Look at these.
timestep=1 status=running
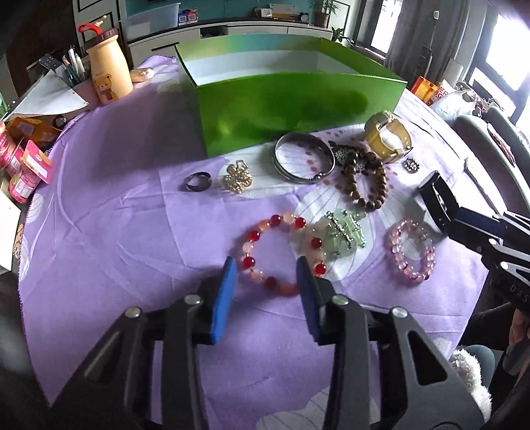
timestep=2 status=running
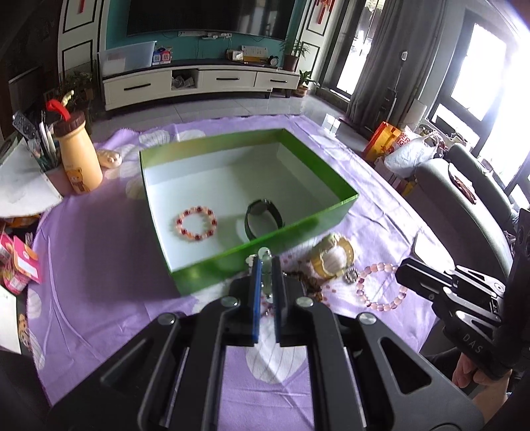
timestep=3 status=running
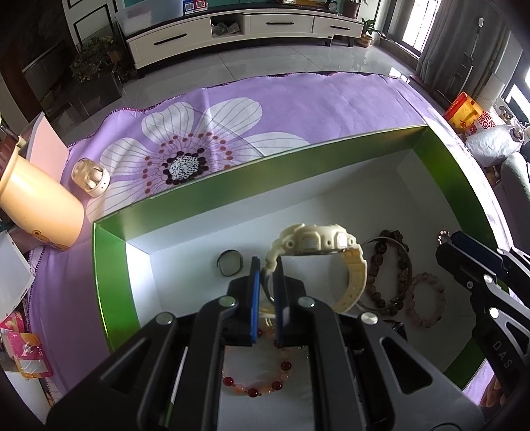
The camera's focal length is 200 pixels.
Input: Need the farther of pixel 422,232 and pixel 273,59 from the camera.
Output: Pixel 273,59.
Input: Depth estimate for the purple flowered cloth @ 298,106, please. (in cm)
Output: 23.9 cm.
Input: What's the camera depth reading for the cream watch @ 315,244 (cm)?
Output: 10.3 cm.
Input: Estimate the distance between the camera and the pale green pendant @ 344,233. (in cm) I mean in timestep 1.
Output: 13.9 cm.
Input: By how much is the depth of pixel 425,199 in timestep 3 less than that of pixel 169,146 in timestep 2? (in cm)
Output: 11.1 cm.
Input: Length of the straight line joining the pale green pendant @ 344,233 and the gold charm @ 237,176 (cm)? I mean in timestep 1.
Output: 9.3 cm.
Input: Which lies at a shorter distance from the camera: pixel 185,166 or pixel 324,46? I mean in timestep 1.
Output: Pixel 185,166.
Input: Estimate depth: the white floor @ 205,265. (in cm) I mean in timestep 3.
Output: 15.0 cm.
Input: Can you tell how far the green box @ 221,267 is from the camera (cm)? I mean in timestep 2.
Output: 19.7 cm.
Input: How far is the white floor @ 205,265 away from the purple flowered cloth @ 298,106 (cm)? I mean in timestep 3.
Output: 21.9 cm.
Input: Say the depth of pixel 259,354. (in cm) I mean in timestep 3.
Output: 12.1 cm.
